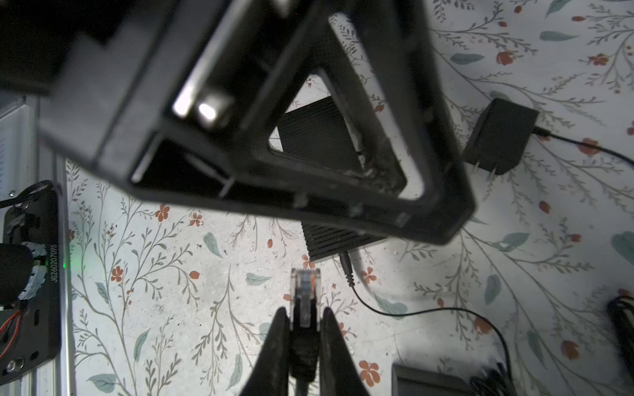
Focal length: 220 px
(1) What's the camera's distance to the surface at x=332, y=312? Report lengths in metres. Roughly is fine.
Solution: 0.09
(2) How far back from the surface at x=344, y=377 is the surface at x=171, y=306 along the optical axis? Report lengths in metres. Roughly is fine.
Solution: 0.16
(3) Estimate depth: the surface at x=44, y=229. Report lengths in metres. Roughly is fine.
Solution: 0.27
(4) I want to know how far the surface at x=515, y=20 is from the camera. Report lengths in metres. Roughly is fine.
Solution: 0.23
